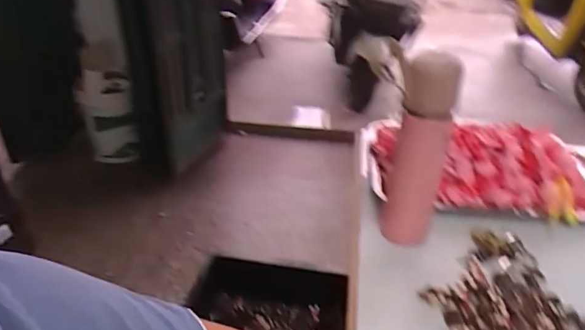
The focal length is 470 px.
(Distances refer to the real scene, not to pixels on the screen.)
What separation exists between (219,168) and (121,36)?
712 millimetres

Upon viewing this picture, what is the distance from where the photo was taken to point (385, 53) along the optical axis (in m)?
2.455

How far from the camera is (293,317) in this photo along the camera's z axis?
891 millimetres

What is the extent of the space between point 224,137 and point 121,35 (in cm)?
62.7

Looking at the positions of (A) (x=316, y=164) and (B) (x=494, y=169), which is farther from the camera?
(A) (x=316, y=164)

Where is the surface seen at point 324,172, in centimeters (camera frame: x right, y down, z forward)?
(14.4, 3.5, 212.5)

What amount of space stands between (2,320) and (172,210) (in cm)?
166.5

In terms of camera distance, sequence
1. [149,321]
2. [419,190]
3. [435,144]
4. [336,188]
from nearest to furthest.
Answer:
[149,321] < [435,144] < [419,190] < [336,188]

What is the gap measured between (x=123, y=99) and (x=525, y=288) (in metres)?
1.875

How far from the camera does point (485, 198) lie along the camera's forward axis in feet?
2.273

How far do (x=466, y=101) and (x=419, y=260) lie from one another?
2108 millimetres

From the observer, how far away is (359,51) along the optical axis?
8.134 feet

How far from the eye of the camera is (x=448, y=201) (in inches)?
26.74

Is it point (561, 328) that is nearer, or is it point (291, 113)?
point (561, 328)

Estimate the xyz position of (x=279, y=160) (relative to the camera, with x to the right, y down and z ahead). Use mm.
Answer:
(-61, -21, 2165)

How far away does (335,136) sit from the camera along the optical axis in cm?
233.5

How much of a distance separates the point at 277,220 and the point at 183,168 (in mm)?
543

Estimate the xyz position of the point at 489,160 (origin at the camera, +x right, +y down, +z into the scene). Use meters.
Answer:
(0.306, -0.006, 0.729)

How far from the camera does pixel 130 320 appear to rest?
315mm

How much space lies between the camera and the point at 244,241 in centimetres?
187.5

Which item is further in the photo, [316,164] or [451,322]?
[316,164]

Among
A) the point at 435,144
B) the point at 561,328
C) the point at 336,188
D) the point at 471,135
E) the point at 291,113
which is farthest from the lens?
the point at 291,113

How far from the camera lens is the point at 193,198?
6.229 feet
